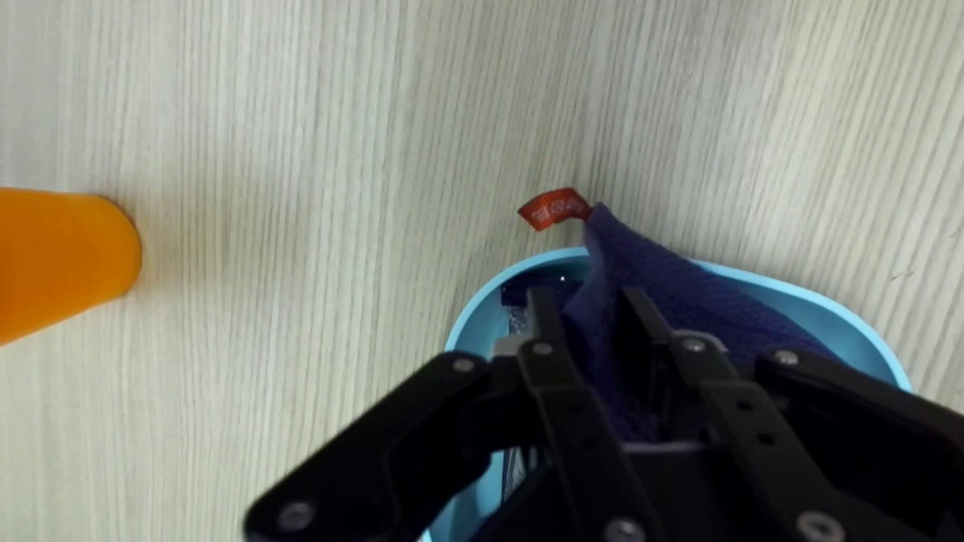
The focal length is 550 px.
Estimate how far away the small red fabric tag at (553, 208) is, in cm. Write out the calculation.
Real span ≈ 3.0 cm
Edges: (521, 216), (587, 201)
Span in the image = √((587 - 521)² + (216 - 201)²) = 68 px
Distance = focal length × real span / span in the image = 550 × 3.0 / 68 = 24.3 cm
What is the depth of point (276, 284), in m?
0.275
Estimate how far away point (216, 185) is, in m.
0.272
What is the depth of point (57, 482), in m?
0.321
